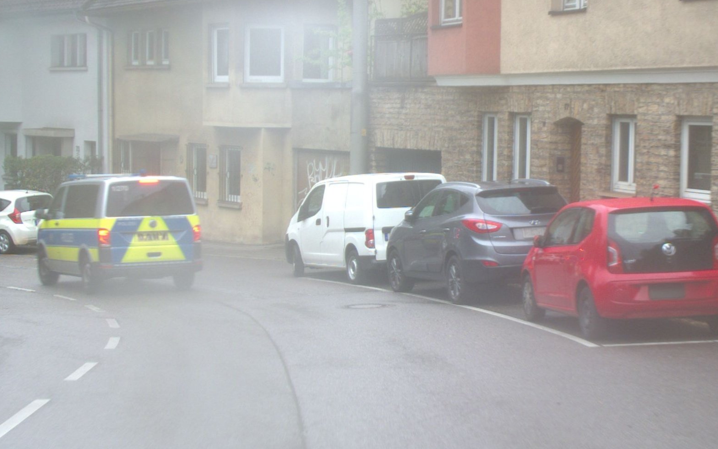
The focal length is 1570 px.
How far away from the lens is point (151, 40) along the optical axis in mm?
42568

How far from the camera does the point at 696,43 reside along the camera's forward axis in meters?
22.2

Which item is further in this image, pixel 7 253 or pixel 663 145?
pixel 7 253

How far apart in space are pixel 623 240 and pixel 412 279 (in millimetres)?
7992

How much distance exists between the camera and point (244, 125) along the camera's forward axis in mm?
37868

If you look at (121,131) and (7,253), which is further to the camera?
(121,131)

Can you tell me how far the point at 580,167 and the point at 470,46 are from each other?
3.69 meters

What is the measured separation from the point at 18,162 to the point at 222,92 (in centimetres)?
1427

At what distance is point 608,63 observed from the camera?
24.9m

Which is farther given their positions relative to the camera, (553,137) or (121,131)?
(121,131)

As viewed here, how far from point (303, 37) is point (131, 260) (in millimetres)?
12218

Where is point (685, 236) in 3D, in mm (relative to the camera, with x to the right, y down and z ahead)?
(3616, 134, 17430)

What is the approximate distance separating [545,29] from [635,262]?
38.0ft

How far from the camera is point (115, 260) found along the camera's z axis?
2542cm

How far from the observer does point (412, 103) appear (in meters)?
32.9

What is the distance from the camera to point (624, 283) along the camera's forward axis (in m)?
16.2

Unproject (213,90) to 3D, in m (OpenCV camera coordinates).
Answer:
(-3.60, -3.30, 39.02)

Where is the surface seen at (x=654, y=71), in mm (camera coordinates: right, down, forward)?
(4448, -2282, 23672)

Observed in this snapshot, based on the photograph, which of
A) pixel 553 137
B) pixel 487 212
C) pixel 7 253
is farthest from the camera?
pixel 7 253

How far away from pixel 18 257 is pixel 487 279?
1763 centimetres

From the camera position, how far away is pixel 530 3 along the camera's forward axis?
27.8 meters

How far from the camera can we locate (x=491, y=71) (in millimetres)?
28744

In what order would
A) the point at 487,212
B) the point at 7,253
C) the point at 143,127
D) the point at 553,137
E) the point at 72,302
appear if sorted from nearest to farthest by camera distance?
the point at 487,212 → the point at 72,302 → the point at 553,137 → the point at 7,253 → the point at 143,127
